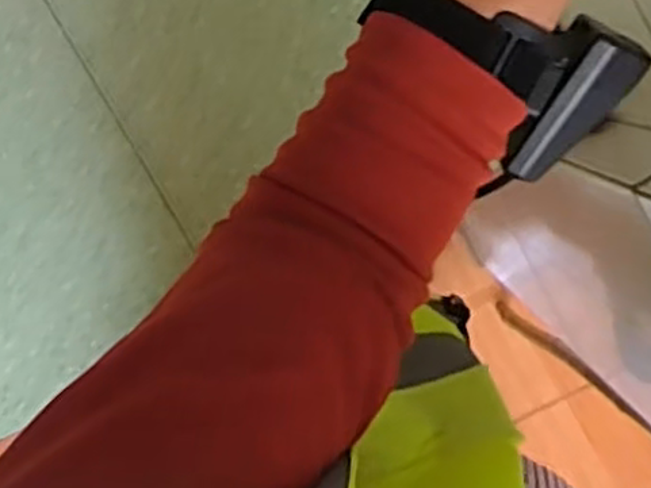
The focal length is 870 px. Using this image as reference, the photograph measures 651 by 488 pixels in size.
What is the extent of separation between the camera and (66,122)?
605 millimetres

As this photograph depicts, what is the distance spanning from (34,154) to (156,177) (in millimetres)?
92

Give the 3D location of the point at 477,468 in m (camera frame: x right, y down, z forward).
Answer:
(0.055, 0.083, 0.361)

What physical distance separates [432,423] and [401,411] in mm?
19

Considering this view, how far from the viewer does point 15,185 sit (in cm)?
61.7

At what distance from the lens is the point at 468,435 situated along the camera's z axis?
1.292 ft

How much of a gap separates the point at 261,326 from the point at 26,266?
1.310 ft

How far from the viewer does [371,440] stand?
0.41 m

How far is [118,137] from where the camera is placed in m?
0.61

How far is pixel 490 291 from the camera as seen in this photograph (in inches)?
53.20

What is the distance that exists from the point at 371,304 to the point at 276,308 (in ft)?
0.16

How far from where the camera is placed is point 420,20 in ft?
1.11

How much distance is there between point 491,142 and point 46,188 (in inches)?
14.90

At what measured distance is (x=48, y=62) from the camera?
0.59 meters

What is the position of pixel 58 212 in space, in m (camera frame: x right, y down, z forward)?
(-0.195, -0.022, 0.620)

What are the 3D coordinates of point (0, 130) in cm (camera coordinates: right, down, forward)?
(-23.8, -8.2, 60.7)

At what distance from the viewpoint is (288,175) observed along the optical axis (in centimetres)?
34.4

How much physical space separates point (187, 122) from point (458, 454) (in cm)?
32.7
